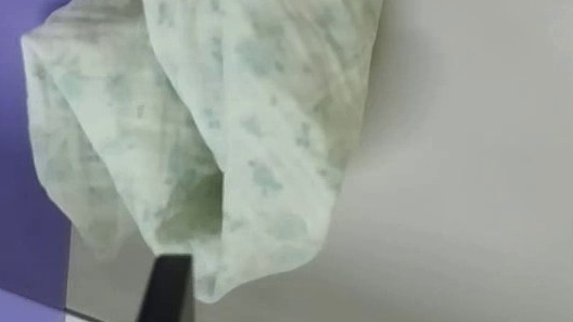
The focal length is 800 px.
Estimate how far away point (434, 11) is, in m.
0.350
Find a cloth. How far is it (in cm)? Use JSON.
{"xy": [198, 80], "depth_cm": 31.2}
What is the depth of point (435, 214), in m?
0.410
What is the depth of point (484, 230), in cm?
41.9
